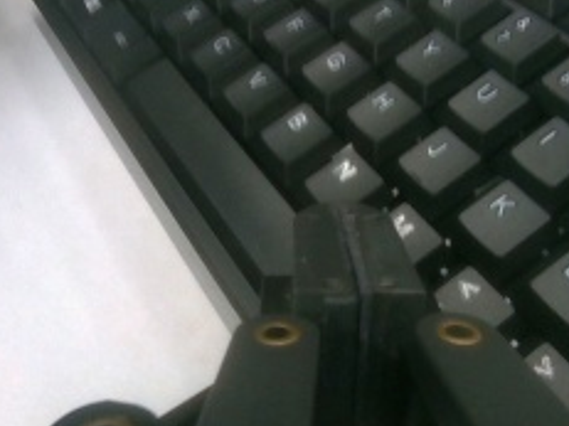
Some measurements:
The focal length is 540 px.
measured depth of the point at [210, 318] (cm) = 13.2
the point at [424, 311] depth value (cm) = 7.5
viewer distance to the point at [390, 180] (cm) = 12.2
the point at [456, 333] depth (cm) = 6.9
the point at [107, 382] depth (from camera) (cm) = 12.9
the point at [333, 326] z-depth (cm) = 7.3
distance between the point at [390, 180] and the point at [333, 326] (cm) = 5.7
